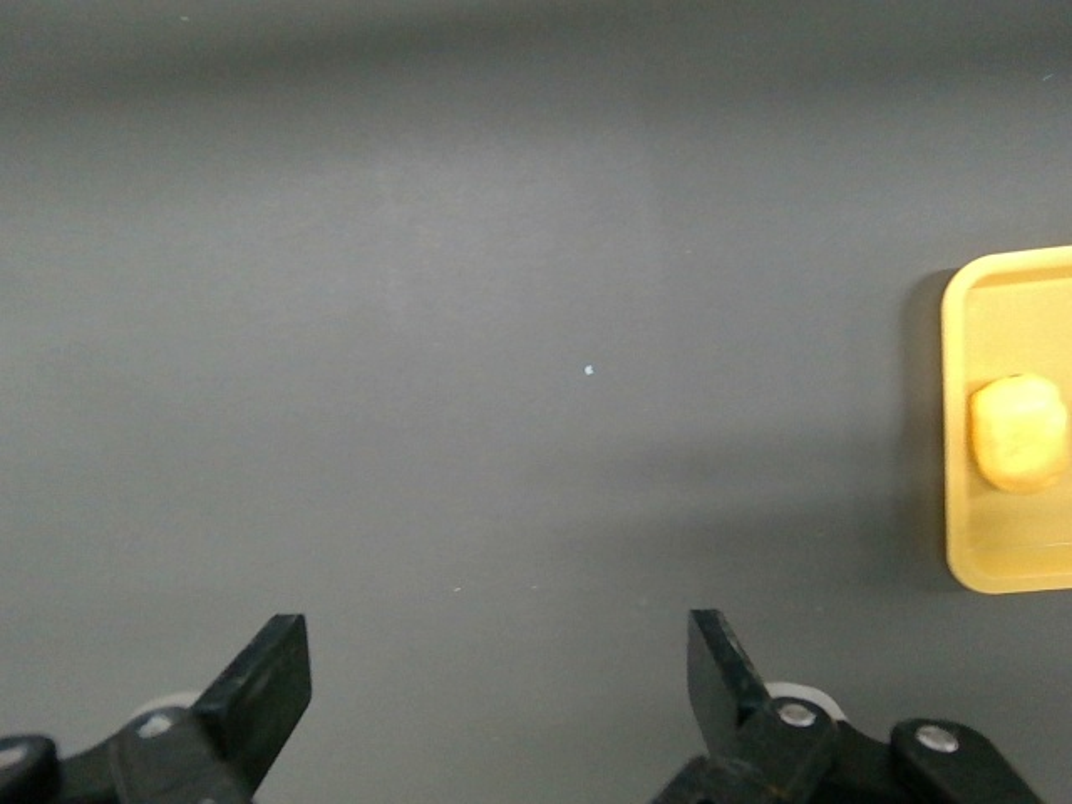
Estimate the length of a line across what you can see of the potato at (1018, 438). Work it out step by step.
Actual span ≈ 8.7 cm
Edge pixels: (1018, 376), (1018, 491)
Span in the image = 491 - 376 = 115 px
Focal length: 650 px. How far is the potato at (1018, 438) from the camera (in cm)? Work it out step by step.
Depth = focal length · actual span / span in the image = 650 · 8.7 / 115 = 49.2 cm
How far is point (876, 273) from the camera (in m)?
0.505
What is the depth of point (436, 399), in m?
0.539
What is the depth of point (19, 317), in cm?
54.7
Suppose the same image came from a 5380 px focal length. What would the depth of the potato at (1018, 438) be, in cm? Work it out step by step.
Depth = focal length · actual span / span in the image = 5380 · 8.7 / 115 = 407.0 cm
